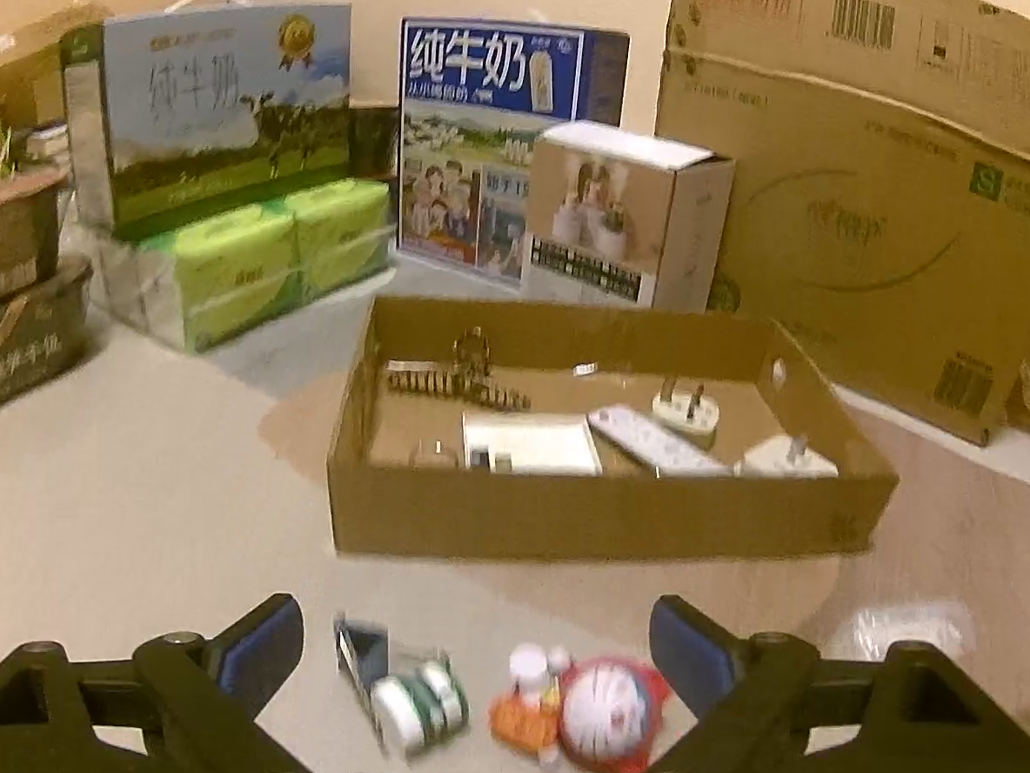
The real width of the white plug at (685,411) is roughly 0.05 m.
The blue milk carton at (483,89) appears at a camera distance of 0.57 m.
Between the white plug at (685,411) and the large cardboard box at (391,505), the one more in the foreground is the large cardboard box.
